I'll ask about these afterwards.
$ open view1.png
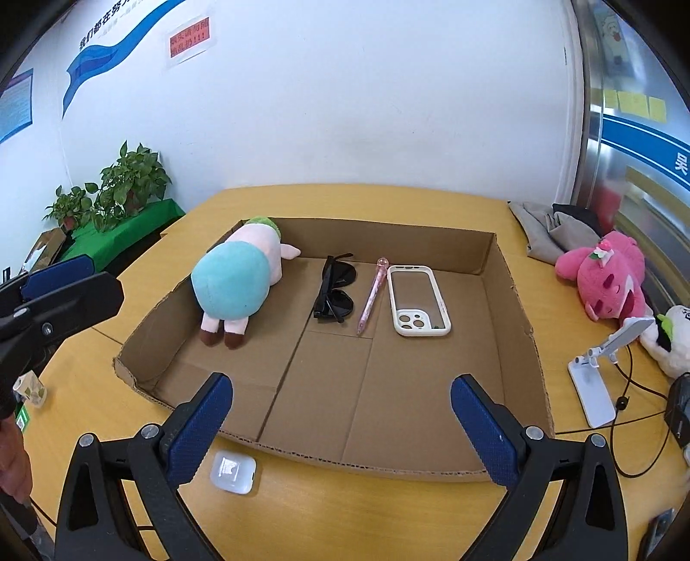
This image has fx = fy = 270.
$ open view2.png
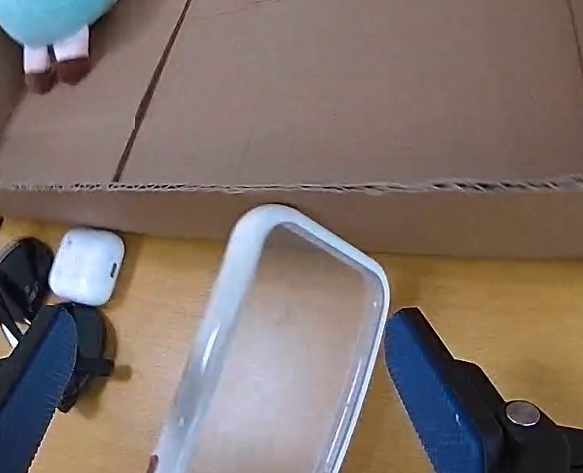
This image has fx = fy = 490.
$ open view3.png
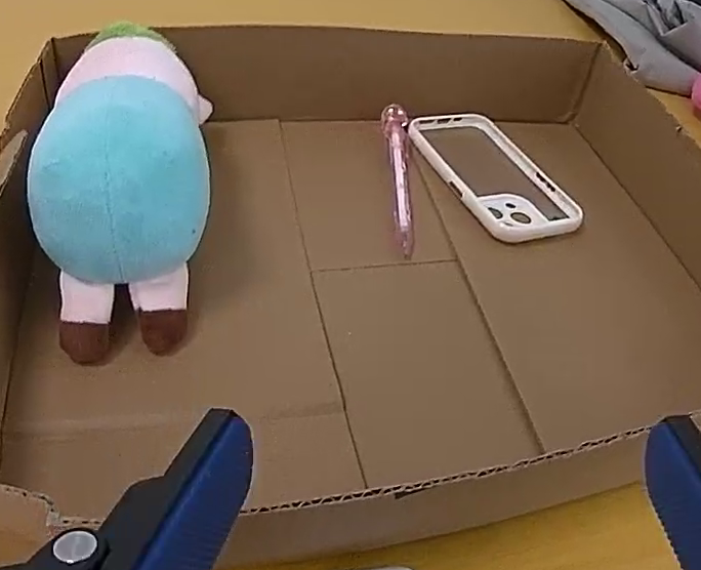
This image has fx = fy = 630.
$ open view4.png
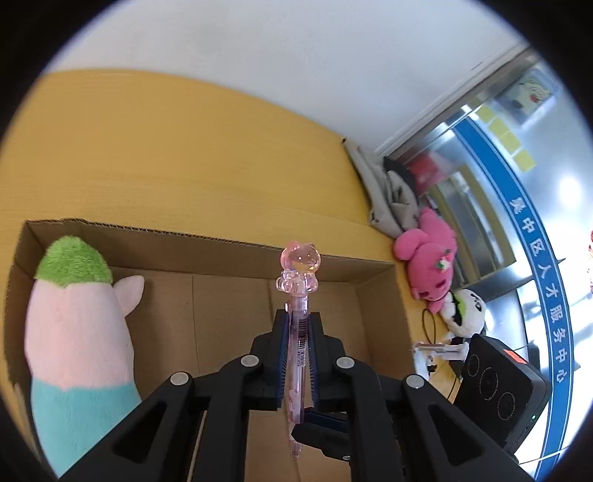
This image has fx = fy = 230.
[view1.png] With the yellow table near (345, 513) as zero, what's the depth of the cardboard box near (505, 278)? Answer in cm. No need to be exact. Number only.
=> 12
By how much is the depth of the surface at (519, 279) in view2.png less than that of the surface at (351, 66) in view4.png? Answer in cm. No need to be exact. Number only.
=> 27
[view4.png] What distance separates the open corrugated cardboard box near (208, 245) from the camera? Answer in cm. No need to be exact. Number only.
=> 18
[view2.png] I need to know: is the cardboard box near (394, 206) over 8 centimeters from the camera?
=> yes
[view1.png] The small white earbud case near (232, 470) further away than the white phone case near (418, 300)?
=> no
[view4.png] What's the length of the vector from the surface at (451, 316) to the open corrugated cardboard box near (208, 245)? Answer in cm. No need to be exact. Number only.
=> 61
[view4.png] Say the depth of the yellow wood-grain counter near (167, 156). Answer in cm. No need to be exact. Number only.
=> 27
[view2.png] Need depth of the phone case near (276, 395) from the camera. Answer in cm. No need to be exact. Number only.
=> 12
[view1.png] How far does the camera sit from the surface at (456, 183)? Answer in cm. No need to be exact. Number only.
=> 76
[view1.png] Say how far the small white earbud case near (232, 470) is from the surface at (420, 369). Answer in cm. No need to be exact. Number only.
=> 23
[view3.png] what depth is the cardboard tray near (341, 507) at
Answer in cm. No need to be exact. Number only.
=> 19
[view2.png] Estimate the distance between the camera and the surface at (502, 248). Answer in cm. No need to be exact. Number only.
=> 16
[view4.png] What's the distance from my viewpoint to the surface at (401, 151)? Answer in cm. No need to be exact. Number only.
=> 76
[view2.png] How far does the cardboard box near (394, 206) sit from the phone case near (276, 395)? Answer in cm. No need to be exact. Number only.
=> 6
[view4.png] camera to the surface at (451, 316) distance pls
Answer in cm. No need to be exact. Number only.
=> 50
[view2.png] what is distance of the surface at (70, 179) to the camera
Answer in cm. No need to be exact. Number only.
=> 29
